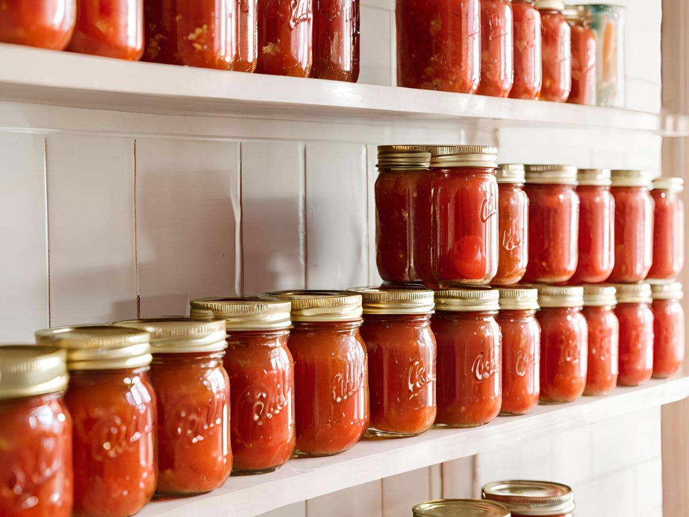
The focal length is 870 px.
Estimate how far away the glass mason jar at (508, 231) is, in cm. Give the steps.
Edge pixels: (513, 163), (507, 286)
Physical span ≈ 16.6 cm
Apparent span = √((513 - 507)² + (286 - 163)²) = 123 px
Depth = focal length × physical span / apparent span = 870 × 16.6 / 123 = 117.4 cm
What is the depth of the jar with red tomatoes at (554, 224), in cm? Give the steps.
Edge pixels: (552, 165), (550, 284)
Physical span ≈ 17.1 cm
Apparent span = √((552 - 550)² + (284 - 165)²) = 119 px
Depth = focal length × physical span / apparent span = 870 × 17.1 / 119 = 125.0 cm
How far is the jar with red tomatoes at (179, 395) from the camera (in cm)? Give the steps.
Edge pixels: (170, 317), (188, 495)
Physical span ≈ 16.5 cm
Apparent span = √((188 - 170)² + (495 - 317)²) = 179 px
Depth = focal length × physical span / apparent span = 870 × 16.5 / 179 = 80.2 cm
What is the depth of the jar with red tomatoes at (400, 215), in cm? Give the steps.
Edge pixels: (404, 145), (394, 284)
Physical span ≈ 18.1 cm
Apparent span = √((404 - 394)² + (284 - 145)²) = 139 px
Depth = focal length × physical span / apparent span = 870 × 18.1 / 139 = 113.3 cm
